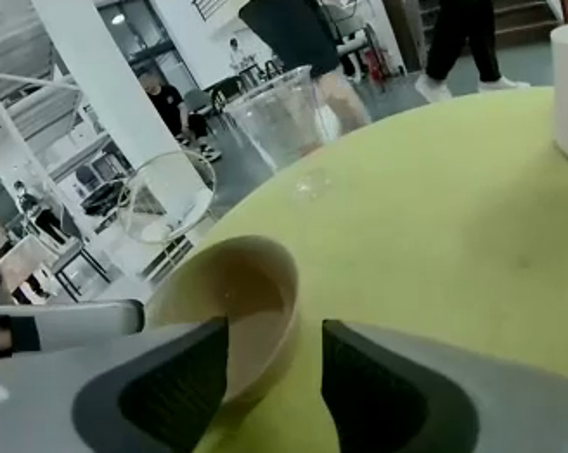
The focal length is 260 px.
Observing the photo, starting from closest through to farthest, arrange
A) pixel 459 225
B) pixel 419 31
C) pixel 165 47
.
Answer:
pixel 459 225, pixel 419 31, pixel 165 47

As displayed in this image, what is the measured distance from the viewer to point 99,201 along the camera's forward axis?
1.371 m

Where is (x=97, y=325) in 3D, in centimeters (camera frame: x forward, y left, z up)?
(12.4, 10.2, -5.8)

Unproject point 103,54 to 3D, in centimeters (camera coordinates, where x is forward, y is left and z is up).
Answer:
(101.4, 95.6, 87.9)

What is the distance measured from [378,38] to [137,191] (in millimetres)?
2260

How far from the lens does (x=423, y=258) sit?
16.0 centimetres

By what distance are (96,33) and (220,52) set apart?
269.35 inches

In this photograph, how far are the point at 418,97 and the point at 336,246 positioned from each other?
5.741ft

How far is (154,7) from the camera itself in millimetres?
5183

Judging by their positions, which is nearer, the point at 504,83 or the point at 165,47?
the point at 504,83

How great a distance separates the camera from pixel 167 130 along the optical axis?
1.349 metres

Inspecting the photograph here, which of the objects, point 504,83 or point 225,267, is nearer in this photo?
point 225,267

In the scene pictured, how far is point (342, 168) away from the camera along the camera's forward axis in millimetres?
294

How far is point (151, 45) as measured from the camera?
5603mm

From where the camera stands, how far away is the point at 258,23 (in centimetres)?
76.1

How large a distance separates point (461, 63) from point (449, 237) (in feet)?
7.392

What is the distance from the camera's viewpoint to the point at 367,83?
85.32 inches

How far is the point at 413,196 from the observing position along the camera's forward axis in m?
0.206

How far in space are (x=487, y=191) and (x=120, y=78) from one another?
1.576 meters

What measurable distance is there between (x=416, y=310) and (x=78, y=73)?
168.5cm

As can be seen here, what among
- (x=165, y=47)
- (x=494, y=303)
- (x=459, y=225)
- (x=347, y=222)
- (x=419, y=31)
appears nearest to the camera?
(x=494, y=303)

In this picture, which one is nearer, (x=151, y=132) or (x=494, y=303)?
(x=494, y=303)

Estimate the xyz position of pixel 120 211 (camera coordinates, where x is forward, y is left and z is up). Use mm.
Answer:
(1414, 983, 69)
